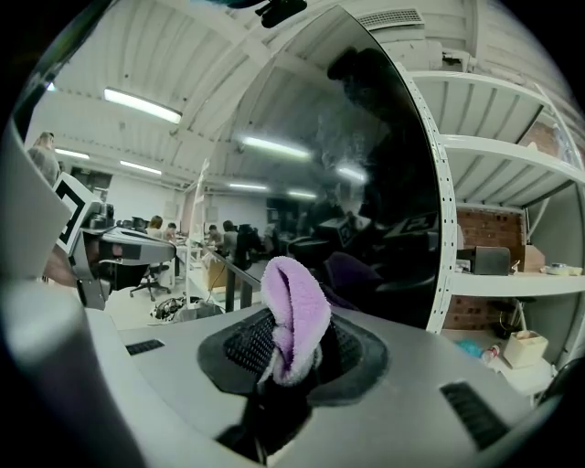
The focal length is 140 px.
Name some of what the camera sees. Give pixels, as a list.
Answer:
- cloth (298, 316)

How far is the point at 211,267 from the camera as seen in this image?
1032 mm

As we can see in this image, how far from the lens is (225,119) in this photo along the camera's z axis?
1835 millimetres

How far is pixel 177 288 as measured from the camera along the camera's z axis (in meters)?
2.160

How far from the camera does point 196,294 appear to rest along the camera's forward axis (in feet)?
6.351

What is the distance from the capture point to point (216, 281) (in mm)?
1058

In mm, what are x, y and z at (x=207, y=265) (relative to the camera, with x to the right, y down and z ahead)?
(-736, 273, 1032)

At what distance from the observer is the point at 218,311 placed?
0.757 meters

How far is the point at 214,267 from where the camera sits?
1.050 metres

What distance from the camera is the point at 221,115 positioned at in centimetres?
174.1
